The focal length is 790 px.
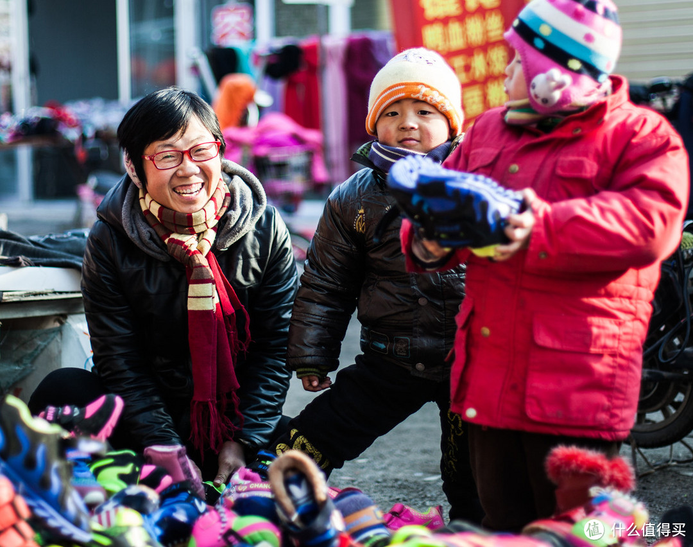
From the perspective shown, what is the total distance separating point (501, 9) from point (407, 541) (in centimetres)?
621

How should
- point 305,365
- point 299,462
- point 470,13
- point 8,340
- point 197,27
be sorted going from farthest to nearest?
point 197,27 > point 470,13 > point 8,340 > point 305,365 > point 299,462

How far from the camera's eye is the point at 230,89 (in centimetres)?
793

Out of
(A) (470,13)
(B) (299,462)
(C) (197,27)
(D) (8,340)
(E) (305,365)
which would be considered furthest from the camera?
(C) (197,27)

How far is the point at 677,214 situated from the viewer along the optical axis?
1.72 meters

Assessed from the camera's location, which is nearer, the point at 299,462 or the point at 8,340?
the point at 299,462

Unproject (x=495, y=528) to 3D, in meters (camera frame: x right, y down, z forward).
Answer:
(0.37, 0.64, 1.98)

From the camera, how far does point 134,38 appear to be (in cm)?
1228

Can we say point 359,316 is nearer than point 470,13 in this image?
Yes

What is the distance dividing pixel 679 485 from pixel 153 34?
10881mm

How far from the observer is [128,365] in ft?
8.71

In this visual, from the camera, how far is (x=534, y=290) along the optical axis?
6.02 ft

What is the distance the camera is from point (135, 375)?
2.66m

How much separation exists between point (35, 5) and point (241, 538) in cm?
1254

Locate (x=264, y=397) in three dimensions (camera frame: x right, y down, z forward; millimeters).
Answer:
(-291, 439, 2781)

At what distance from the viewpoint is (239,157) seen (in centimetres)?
712

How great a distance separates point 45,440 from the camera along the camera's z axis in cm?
165

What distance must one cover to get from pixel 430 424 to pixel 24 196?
10028 mm

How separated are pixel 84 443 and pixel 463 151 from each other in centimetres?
120

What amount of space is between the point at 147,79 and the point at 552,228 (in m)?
11.6

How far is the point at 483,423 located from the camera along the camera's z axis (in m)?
1.89

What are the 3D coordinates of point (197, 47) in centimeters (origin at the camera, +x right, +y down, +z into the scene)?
(-219, -332, 1155)

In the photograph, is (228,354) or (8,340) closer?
(228,354)
